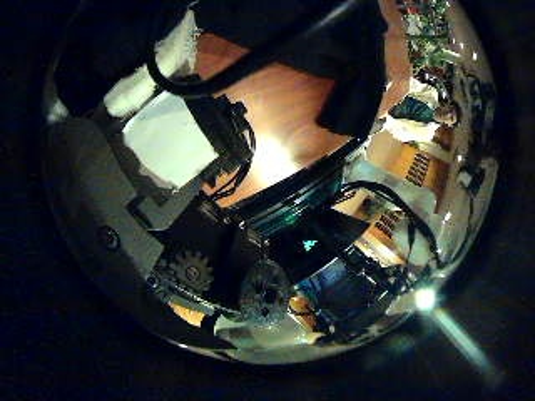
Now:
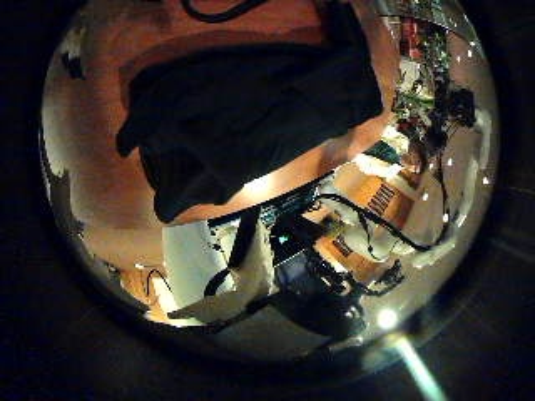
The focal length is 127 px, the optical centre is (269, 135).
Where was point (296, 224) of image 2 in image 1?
[325, 224]
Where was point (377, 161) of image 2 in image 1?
[409, 123]
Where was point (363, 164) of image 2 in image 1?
[395, 130]
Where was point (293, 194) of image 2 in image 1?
[309, 183]
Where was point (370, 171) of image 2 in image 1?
[404, 136]
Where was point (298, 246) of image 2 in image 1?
[328, 254]
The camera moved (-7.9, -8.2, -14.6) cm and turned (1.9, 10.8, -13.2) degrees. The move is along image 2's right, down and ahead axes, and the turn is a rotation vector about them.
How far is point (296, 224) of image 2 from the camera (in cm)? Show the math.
In image 1: (325, 224)
Lens distortion: too large to triangulate
Depth ≈ 53.5 cm
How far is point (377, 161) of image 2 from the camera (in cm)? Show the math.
In image 1: (409, 123)
Lens distortion: too large to triangulate
Depth ≈ 95.3 cm
